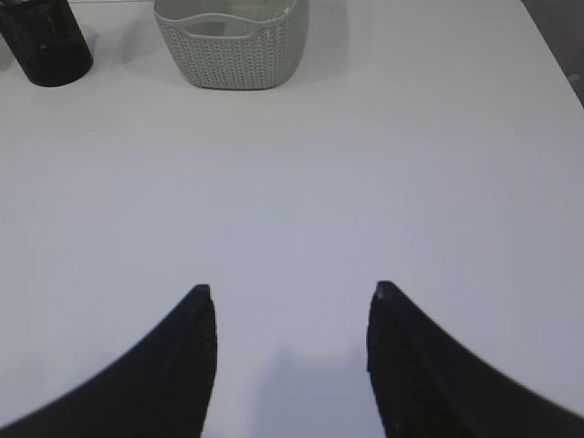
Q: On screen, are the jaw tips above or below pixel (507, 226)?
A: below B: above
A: A
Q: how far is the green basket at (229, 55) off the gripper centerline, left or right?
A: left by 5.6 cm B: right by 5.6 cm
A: A
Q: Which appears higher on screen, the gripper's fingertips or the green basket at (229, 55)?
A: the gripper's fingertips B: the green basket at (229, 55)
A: B
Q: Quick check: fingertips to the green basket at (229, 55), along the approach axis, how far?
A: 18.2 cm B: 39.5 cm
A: B
